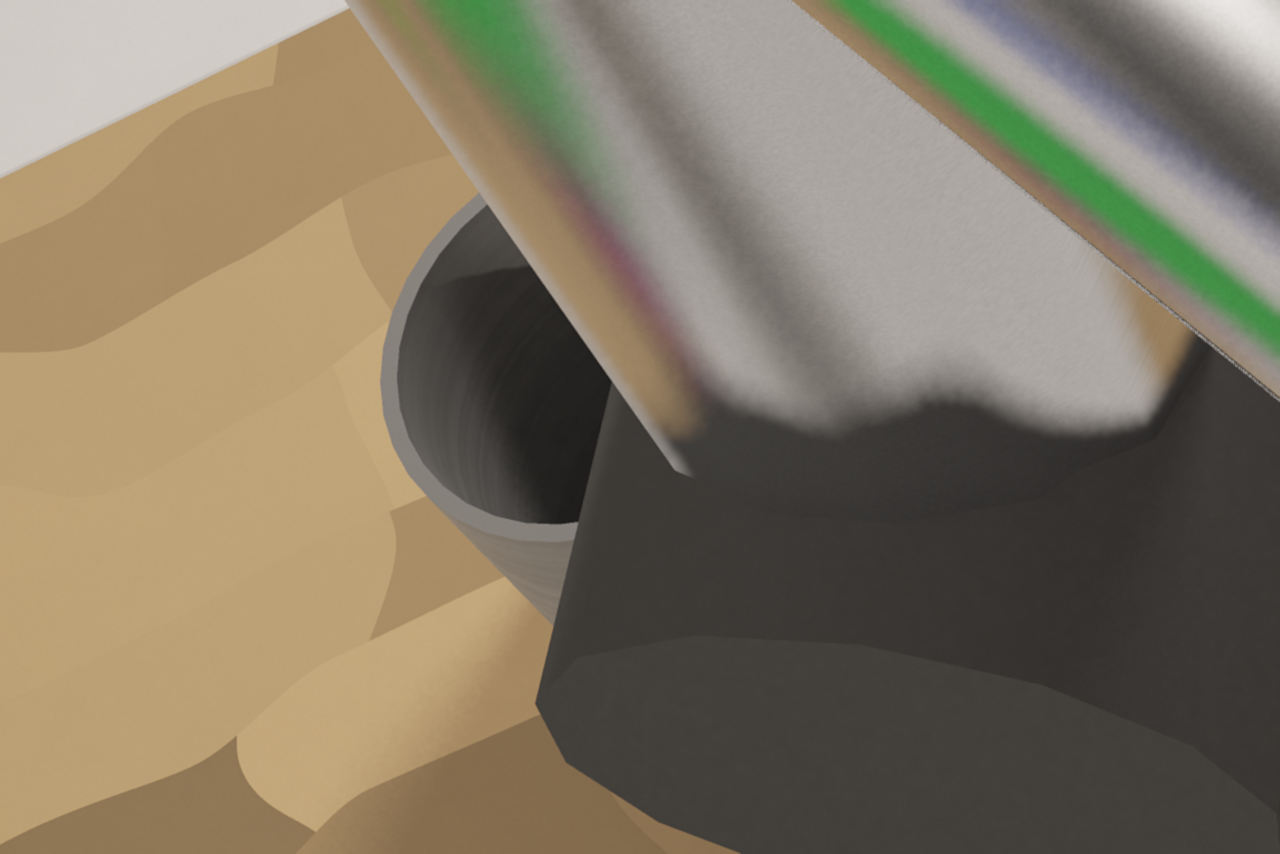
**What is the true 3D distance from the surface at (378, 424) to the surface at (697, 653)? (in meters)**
I'd say 0.277 m.

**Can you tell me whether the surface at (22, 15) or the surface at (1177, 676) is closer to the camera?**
Should be the surface at (1177, 676).

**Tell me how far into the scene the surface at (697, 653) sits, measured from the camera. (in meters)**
It's roughly 0.520 m from the lens.

